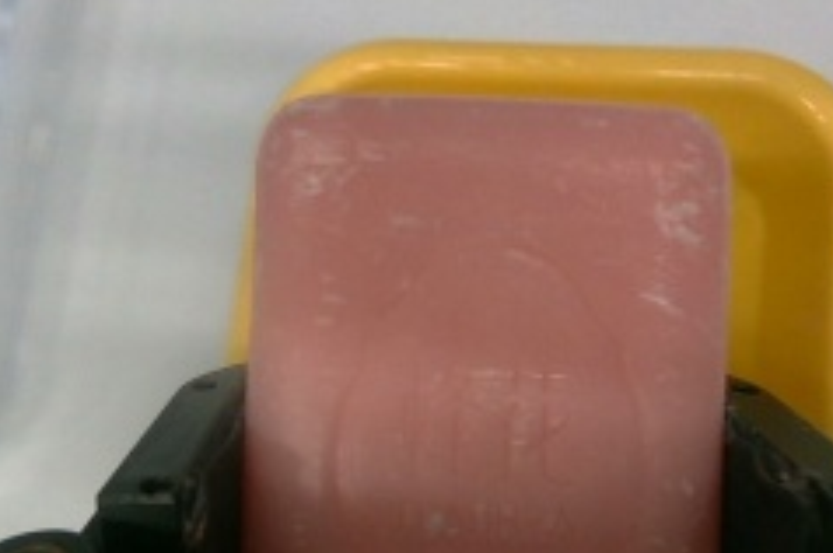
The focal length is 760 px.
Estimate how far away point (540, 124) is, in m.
0.083
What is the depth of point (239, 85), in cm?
16.1
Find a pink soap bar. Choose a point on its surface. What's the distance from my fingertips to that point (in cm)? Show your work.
Where the fingertips would meet: pixel (446, 446), depth: about 11.2 cm
Pink soap bar: pixel (484, 418), depth: about 8.0 cm
Ahead = object depth - fingertip depth = 8.0 - 11.2 = -3.2 cm
Right of the fingertips: about 0.1 cm
Down from the fingertips: about -0.5 cm
Total distance = sqrt(ahead^2 + right^2 + down^2) = sqrt((-3.2)^2 + 0.1^2 + (-0.5)^2) = 3.2 cm
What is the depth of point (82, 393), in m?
0.156
